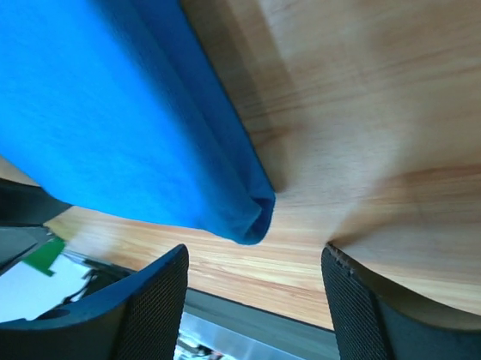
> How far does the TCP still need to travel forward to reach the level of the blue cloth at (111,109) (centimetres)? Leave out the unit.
0.9
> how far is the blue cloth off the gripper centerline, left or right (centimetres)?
left: 4.5
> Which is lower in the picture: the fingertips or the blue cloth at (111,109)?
the fingertips
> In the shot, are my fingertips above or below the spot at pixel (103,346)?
above
